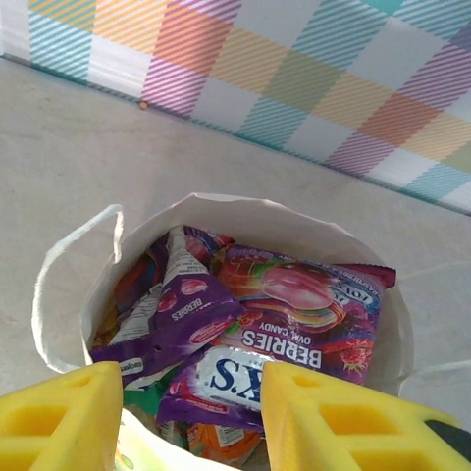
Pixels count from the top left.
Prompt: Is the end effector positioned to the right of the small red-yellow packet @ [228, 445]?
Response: no

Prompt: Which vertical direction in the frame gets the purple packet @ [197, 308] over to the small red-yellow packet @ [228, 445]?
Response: down

